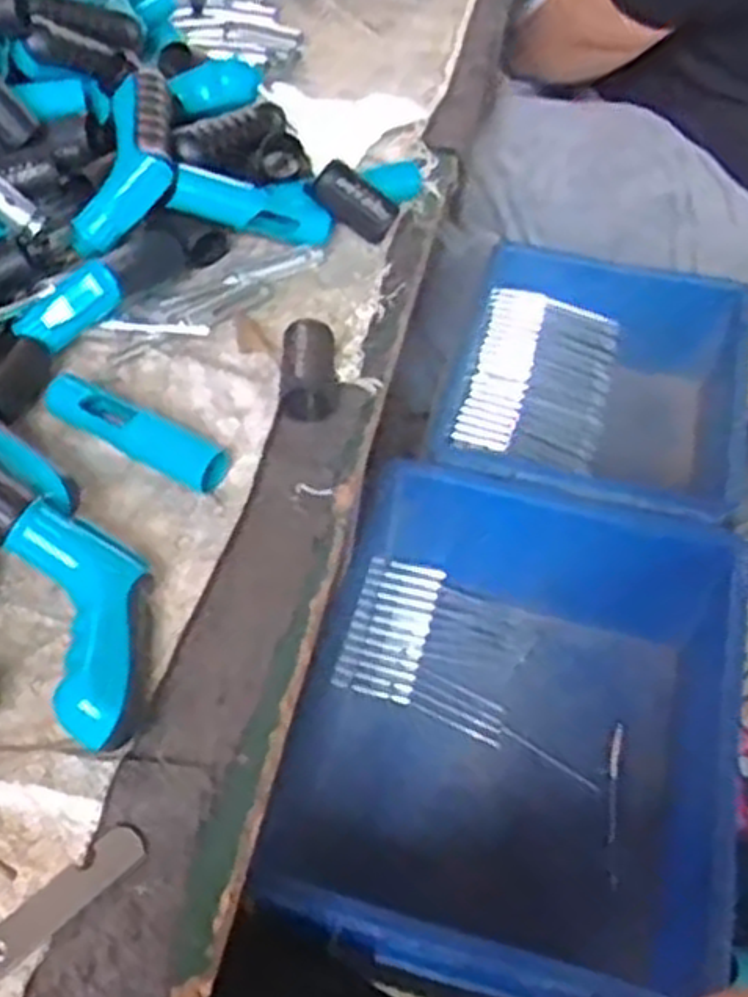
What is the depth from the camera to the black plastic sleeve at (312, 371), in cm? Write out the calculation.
Edges: (309, 319), (309, 422)
True size parallel to the image plane: about 6.6 cm
Size in pixels = 422 - 319 = 103 px
Focal length: about 1040 px
Distance from the camera = focal length * true size / size in pixels = 1040 * 6.6 / 103 = 66.6 cm
